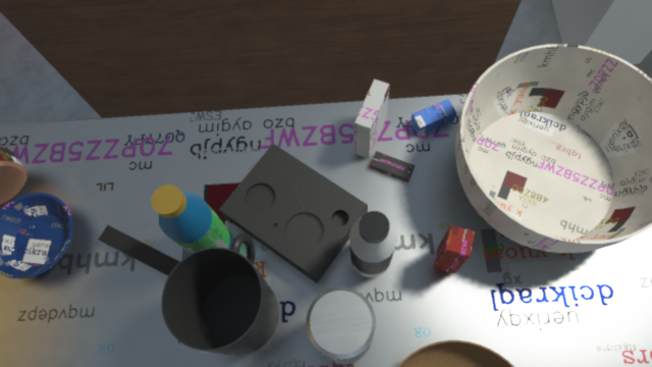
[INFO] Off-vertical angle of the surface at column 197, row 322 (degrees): 2
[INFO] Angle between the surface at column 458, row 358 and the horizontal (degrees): 38
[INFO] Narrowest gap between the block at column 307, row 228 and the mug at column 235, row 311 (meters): 0.014
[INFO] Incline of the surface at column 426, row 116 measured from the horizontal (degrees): 0
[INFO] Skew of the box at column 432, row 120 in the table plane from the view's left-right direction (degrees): 23
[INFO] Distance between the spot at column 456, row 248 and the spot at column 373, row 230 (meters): 0.098
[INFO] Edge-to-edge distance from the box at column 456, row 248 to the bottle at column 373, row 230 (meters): 0.050
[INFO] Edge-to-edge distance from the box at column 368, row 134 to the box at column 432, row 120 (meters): 0.032
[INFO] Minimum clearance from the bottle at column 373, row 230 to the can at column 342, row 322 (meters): 0.038
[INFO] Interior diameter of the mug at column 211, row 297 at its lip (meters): 0.095
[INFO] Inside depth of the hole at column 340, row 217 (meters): 0.013
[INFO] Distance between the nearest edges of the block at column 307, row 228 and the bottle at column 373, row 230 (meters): 0.010
